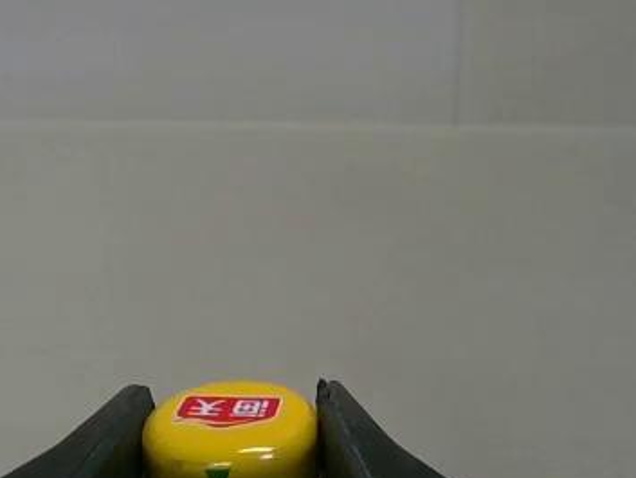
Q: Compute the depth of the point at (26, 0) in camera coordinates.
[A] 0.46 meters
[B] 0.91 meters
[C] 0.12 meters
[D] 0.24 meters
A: A
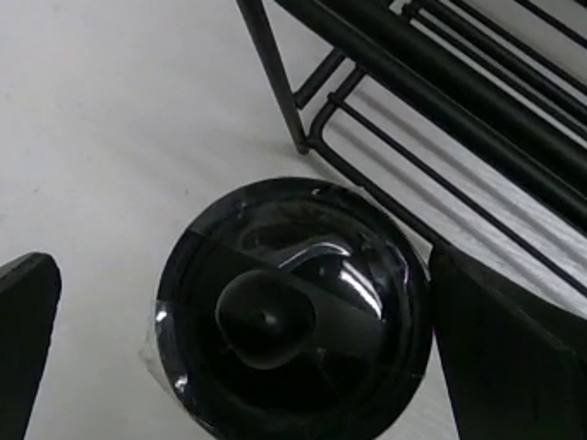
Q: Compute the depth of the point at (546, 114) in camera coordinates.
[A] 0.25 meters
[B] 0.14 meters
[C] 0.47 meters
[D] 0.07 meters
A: A
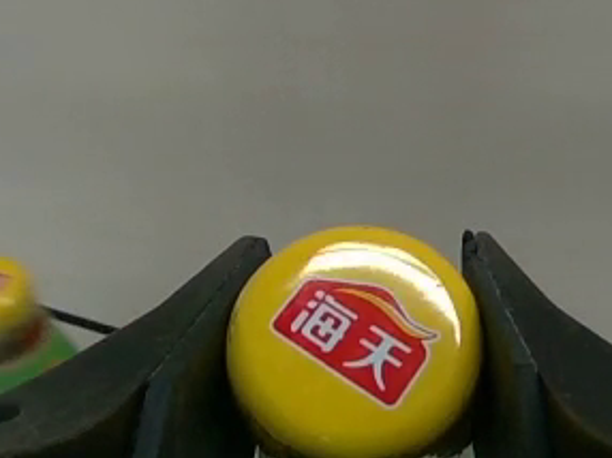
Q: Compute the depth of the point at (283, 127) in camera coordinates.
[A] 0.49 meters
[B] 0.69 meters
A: A
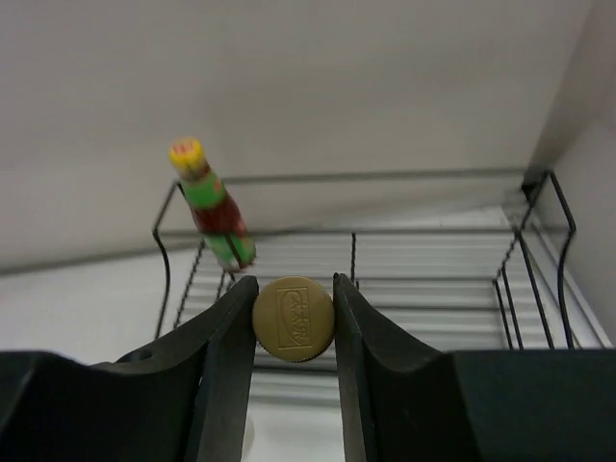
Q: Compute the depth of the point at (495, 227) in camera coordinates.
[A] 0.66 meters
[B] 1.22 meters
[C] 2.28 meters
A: A
